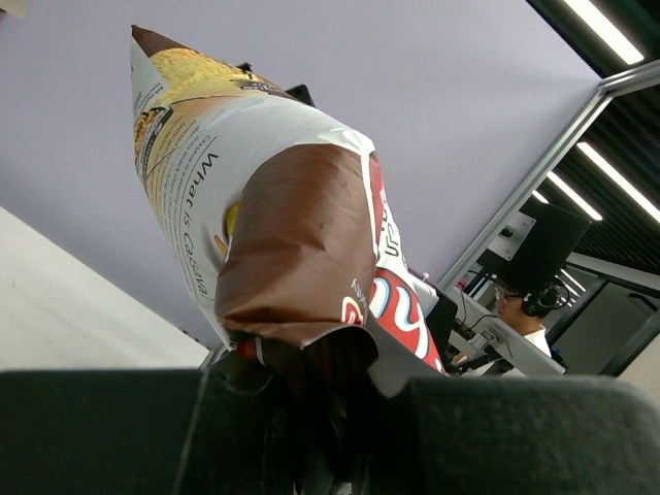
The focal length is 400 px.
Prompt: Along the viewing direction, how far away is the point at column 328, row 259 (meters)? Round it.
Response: I'd say 0.10 meters.

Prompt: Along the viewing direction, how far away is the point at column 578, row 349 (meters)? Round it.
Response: I'd say 4.30 meters.

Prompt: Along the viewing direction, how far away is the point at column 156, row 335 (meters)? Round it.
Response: I'd say 0.71 meters.

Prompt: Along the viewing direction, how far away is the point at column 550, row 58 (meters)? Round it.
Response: I'd say 0.87 meters.

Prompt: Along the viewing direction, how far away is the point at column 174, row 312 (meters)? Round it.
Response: I'd say 0.85 meters.

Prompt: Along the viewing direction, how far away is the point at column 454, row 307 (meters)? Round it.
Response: I'd say 0.59 meters.

